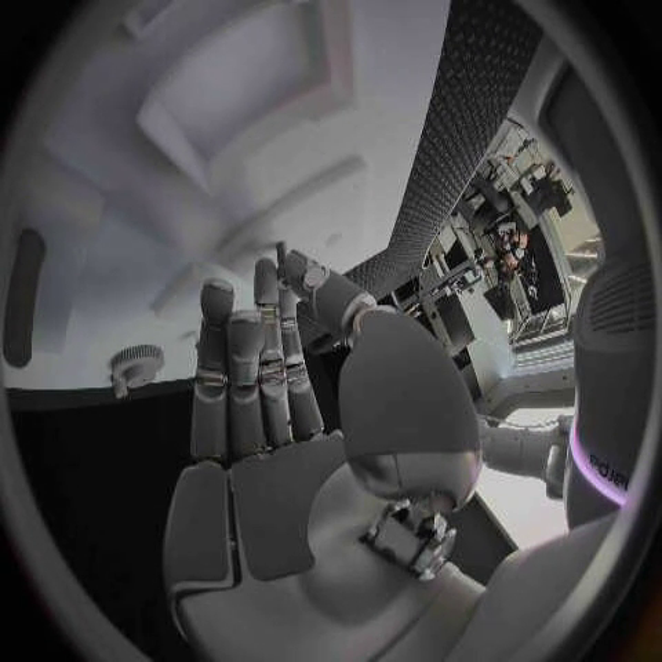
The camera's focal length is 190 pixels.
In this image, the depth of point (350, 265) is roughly 10.0 inches.
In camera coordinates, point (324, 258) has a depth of 7.7 inches.
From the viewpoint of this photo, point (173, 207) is 2.6 inches away.
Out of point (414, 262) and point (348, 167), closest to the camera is point (348, 167).
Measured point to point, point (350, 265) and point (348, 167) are 6.0 inches apart.
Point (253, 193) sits 3.5 inches from the camera.
